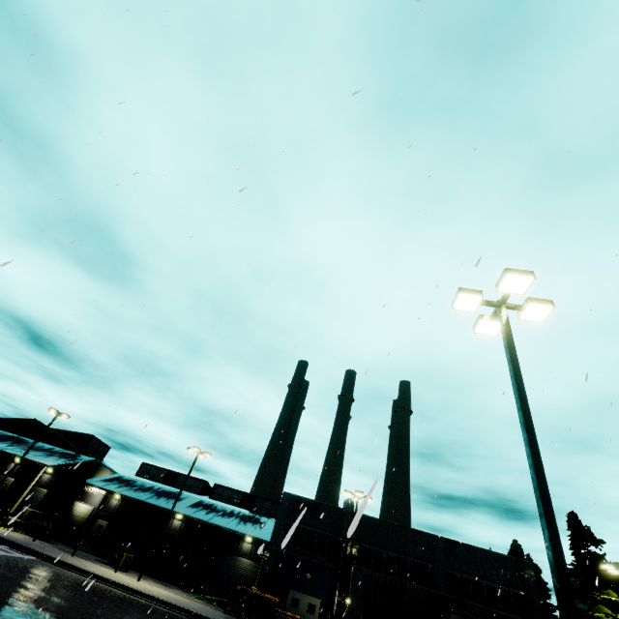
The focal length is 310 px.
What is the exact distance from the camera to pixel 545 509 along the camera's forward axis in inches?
212

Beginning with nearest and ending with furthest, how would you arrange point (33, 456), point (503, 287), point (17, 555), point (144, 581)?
point (503, 287)
point (17, 555)
point (144, 581)
point (33, 456)

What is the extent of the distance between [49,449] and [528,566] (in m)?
54.3

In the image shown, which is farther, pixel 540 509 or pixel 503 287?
pixel 503 287

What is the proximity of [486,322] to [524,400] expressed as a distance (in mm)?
3051

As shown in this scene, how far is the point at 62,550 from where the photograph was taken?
27.7 meters

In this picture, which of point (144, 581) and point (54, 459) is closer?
point (144, 581)

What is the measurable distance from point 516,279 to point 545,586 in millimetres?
68347

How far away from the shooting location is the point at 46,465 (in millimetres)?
32594

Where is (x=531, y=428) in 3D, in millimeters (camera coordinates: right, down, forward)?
(4541, 2444, 6332)

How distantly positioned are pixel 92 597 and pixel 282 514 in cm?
2042

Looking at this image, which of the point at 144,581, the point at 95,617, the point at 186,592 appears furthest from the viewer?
the point at 186,592

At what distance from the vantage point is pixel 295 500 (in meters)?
33.9

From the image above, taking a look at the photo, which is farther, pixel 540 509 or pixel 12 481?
pixel 12 481

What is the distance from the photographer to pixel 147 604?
18328mm

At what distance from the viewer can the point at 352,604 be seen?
22234 millimetres

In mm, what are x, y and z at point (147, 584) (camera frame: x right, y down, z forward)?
(-12456, 21157, 23797)

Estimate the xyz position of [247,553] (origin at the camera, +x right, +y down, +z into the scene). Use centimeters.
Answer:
(-740, 2897, 3672)

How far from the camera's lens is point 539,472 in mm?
5781

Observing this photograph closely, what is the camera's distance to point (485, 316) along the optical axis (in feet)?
30.4

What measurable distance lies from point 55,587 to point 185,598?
14030 mm

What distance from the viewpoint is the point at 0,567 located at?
15.3 meters

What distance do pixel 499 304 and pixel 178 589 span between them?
3736 cm
